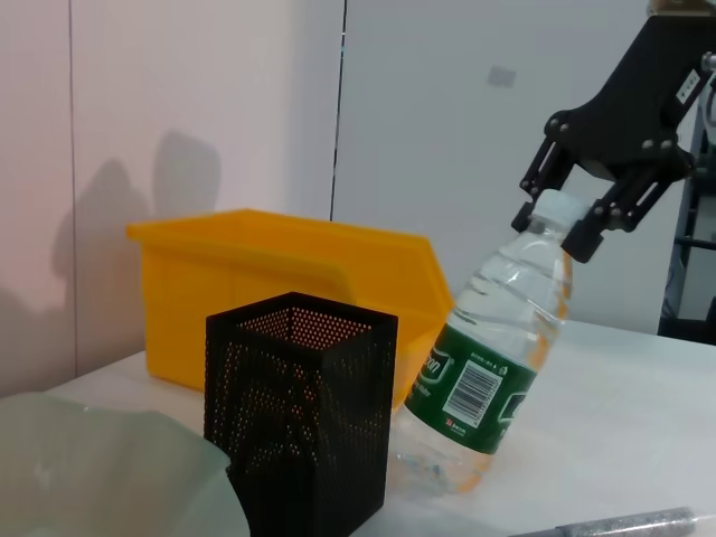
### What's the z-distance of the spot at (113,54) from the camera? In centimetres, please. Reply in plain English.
From where the picture was taken, the spot at (113,54) is about 52.9cm away.

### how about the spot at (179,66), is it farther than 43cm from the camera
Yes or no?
yes

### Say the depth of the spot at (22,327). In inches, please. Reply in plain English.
Looking through the camera, the spot at (22,327) is about 19.7in away.

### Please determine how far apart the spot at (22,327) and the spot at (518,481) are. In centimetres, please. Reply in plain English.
As the crow flies, the spot at (22,327) to the spot at (518,481) is 36.1cm.

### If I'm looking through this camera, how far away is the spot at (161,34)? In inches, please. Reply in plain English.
From the viewpoint of this photo, the spot at (161,34) is 22.4in away.

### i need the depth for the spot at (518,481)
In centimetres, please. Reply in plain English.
The depth of the spot at (518,481) is 41.5cm.

